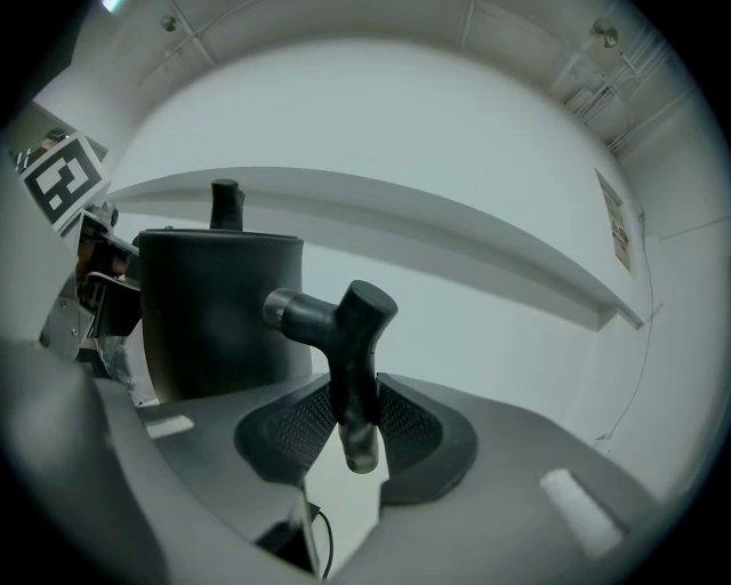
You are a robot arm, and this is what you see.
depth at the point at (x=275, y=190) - 55.1 cm.
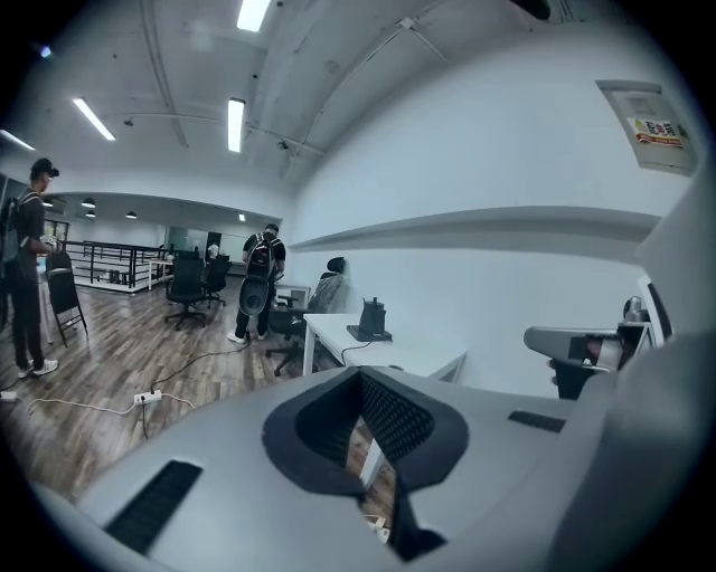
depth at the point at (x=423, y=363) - 66.6 cm.
